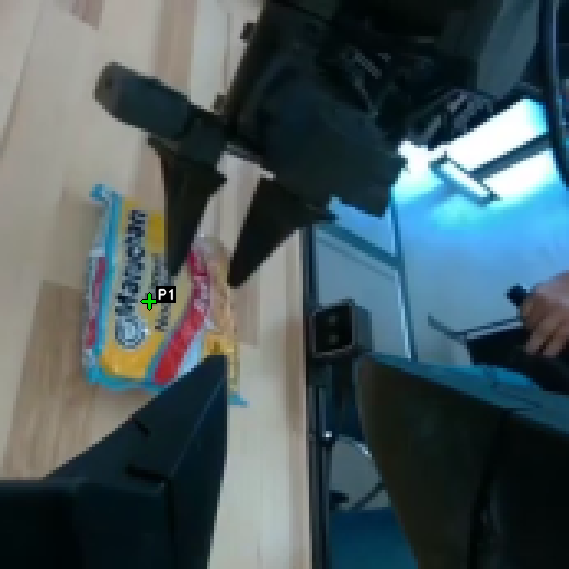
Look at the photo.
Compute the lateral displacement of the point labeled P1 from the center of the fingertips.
left by 7.0 centimeters
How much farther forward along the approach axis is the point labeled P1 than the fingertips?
19.8 centimeters
